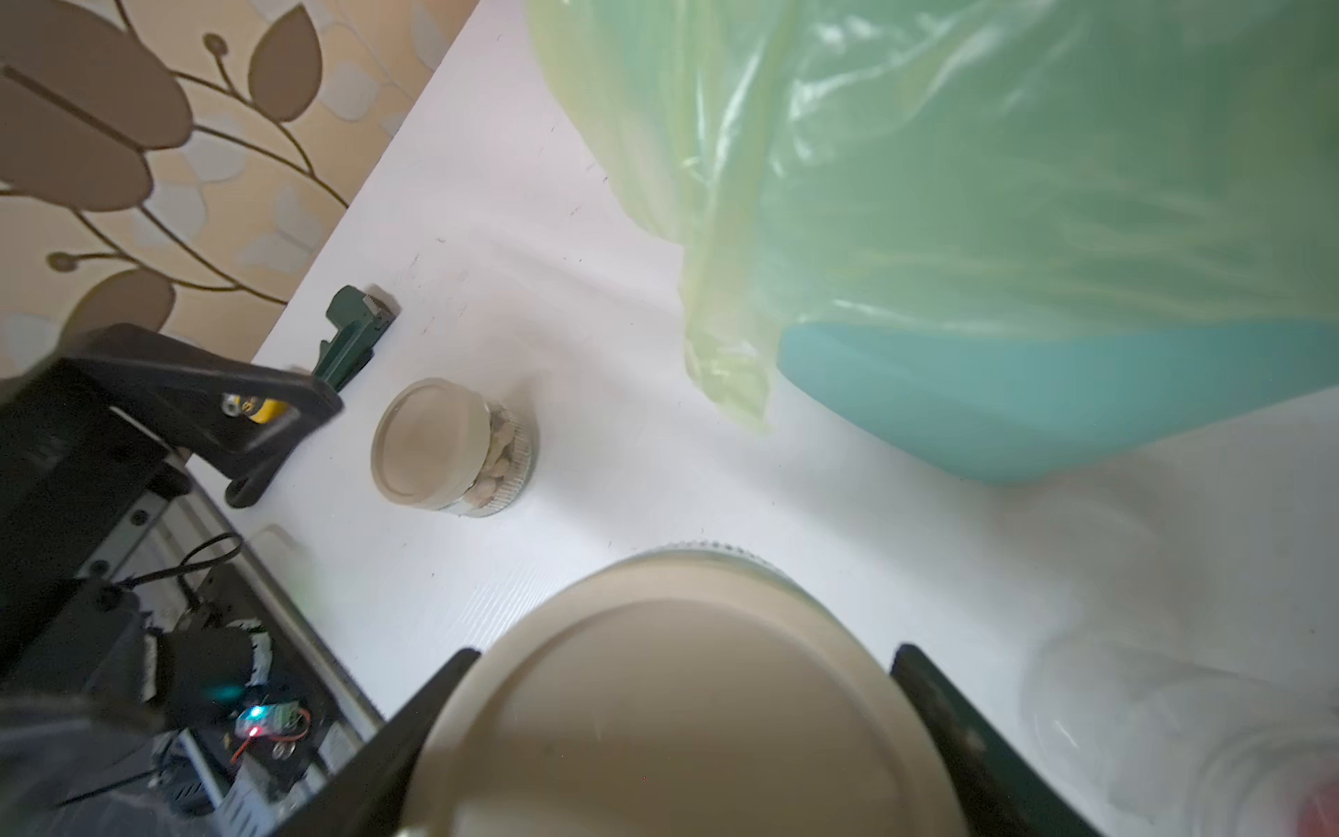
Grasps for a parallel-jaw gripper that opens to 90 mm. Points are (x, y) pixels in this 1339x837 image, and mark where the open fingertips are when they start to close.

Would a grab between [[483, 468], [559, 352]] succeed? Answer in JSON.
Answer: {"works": false, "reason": "finger_hits_object"}

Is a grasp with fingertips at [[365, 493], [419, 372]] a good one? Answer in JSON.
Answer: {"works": false, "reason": "misses"}

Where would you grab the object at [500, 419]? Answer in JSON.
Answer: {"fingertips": [[432, 519], [481, 388]]}

